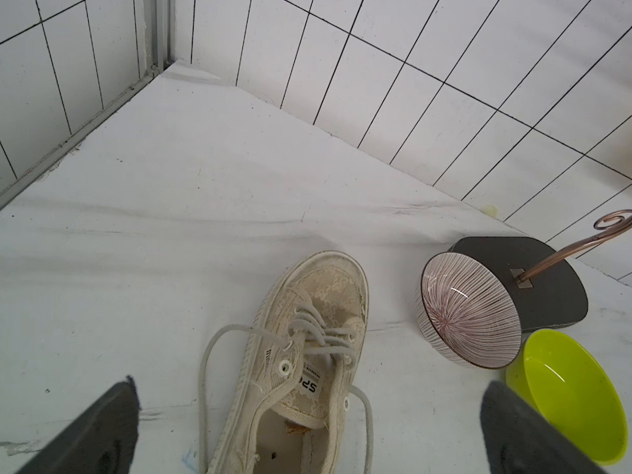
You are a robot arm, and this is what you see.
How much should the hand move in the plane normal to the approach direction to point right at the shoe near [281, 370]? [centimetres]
1.0 centimeters left, 11.0 centimeters down

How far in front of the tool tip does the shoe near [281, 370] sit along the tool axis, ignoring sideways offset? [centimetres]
Roughly 9.6 centimeters

